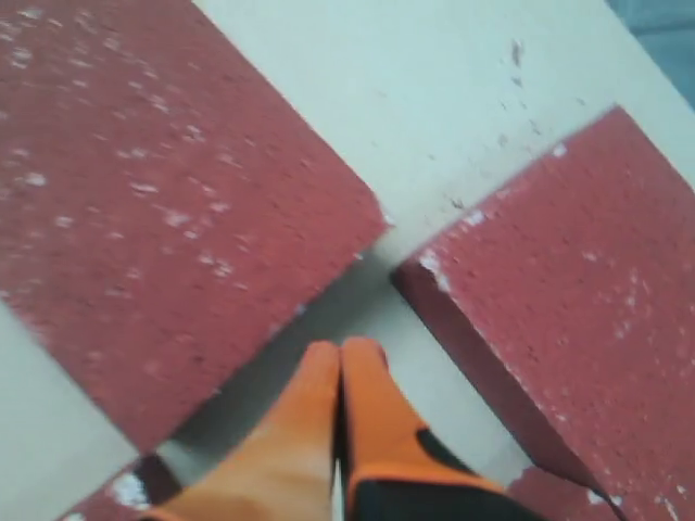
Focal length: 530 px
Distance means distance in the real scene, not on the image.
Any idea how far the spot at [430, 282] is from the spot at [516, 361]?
roughly 42 mm
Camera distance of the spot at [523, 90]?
roughly 276 mm
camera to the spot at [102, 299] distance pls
roughly 172 mm
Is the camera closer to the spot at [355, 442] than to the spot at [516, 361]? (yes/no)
yes
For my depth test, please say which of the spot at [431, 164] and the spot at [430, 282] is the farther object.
the spot at [431, 164]
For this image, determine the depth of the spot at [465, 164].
roughly 261 mm
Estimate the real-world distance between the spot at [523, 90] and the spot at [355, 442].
roughly 240 mm
